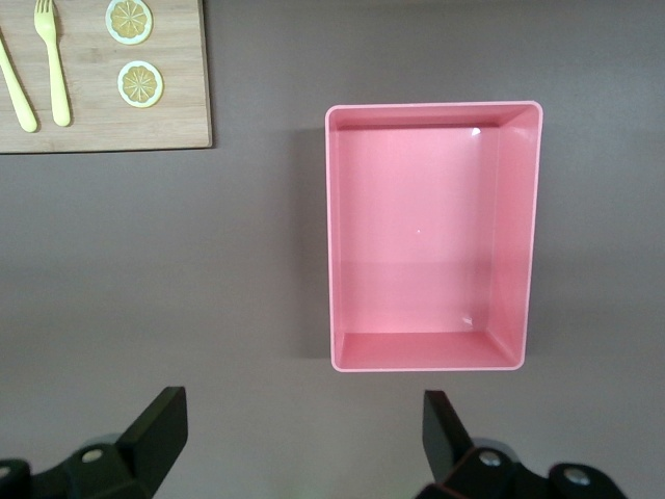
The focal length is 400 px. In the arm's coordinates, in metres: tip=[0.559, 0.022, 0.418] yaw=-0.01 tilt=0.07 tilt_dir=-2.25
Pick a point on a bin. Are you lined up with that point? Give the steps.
Bin: at (436, 359)
Where the gripper would land: (335, 252)
Offset right in the image ~ 0.130 m
Offset up in the image ~ -0.141 m
Image right, in the arm's axes = (cos(yaw), sin(yaw)) = (cos(-0.01), sin(-0.01)) = (1.000, -0.010)
Image up, in the arm's axes = (-sin(yaw), cos(yaw)) = (0.010, 1.000)
Move = offset right * image right + offset up * image up = 0.130 * (1.000, -0.010) + (-0.141) * (0.010, 1.000) = (0.129, -0.142) m
Target = tip + move = (0.559, 0.022) + (0.129, -0.142) = (0.688, -0.120) m
Distance to move = sqrt(0.129**2 + (-0.142)**2) = 0.192 m
Lined up (within 0.02 m)? 0.192 >= 0.02, so no
